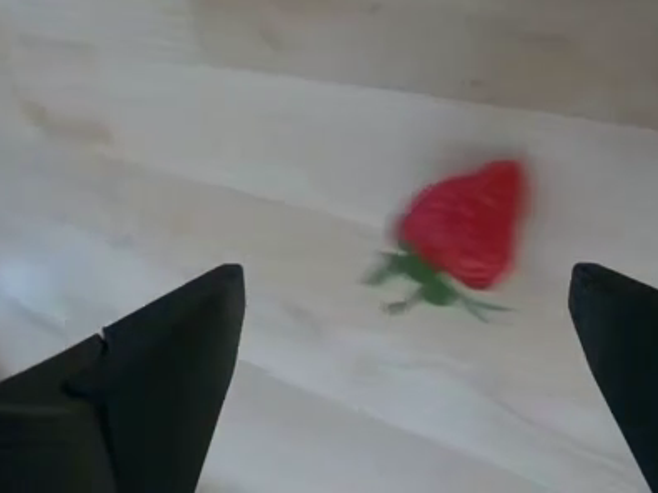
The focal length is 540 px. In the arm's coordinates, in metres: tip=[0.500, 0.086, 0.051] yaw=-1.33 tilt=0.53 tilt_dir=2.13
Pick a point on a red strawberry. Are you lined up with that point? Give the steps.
Red strawberry: pixel (460, 224)
Going straight down, the gripper lands at: (469, 217)
Gap right in the picture: about -0.001 m
Gap up in the picture: about -0.002 m
Picture right, in the arm's axes = (cos(yaw), sin(yaw)) = (cos(-1.33), sin(-1.33)) = (0.238, -0.971)
Picture up, in the arm's axes = (-sin(yaw), cos(yaw)) = (0.971, 0.238)
Move = gap right * picture right + gap up * picture up = -0.001 * (0.238, -0.971) + (-0.002) * (0.971, 0.238) = (-0.002, 0.000) m
Goal = tip + move = (0.500, 0.086) + (-0.002, 0.000) = (0.498, 0.086) m
Length of the move = sqrt((-0.002)^2 + 0.000^2) = 0.002 m
Lined up (within 0.02 m)? 0.002 < 0.02, so yes
